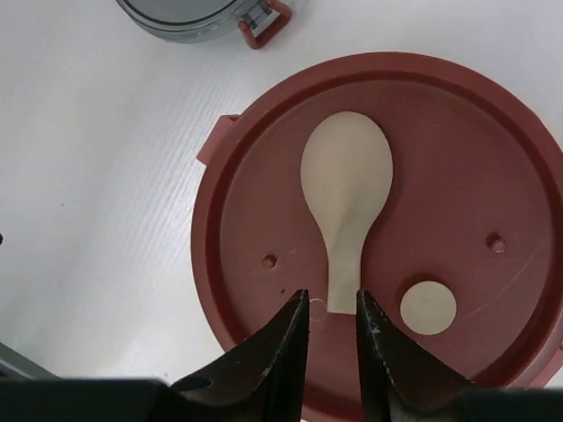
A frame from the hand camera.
What's the distance between the gripper's fingertips and the small beige spoon at column 346, row 161? Give it in inches.
Answer: 1.9 inches
